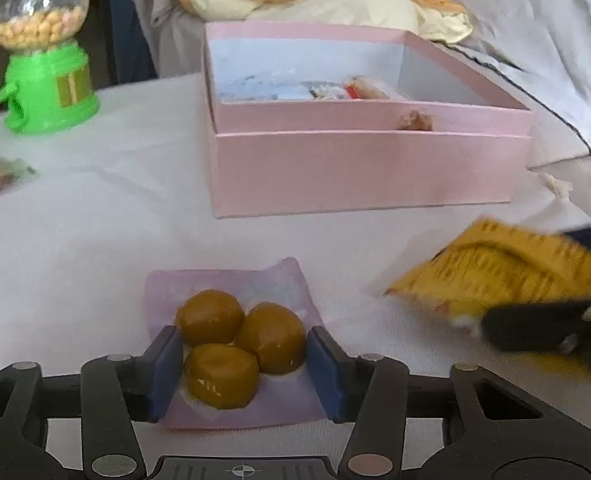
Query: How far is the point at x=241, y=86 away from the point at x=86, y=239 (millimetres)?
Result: 198 mm
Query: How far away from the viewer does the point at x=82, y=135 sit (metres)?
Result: 0.300 m
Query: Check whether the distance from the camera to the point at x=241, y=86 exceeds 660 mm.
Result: no
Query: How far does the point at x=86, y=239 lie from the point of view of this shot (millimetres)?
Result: 209 mm
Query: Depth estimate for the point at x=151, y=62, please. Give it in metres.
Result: 1.428 m
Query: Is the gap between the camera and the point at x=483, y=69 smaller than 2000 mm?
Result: yes
